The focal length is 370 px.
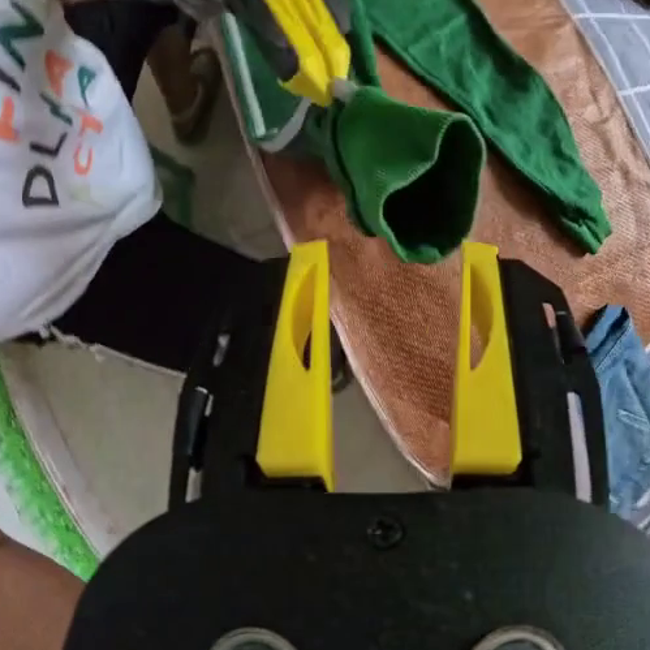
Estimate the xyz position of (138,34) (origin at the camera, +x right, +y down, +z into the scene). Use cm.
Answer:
(-41.9, -54.2, 55.0)

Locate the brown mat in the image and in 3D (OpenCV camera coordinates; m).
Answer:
(629,203), at (0.589, -0.218, 0.515)

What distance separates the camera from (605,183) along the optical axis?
1.685 ft

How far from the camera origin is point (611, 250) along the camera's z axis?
51.7 centimetres

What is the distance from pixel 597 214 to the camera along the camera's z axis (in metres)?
0.481

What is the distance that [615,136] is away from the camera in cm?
51.1

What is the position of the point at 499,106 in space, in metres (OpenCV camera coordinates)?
(0.281, -0.362, 0.484)

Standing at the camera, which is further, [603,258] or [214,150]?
[214,150]

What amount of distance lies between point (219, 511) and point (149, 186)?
1.885 feet

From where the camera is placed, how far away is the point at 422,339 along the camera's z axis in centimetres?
51.0

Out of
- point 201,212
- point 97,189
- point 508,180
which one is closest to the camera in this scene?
point 97,189

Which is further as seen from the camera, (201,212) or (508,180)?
(201,212)

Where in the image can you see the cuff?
(414, 171)

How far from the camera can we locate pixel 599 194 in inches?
18.98

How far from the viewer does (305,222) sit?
0.489m

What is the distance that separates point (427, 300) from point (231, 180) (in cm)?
79.3

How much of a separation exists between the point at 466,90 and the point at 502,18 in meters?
0.237

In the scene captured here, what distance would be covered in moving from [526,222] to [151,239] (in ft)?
1.919

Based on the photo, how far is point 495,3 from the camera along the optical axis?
48.2cm
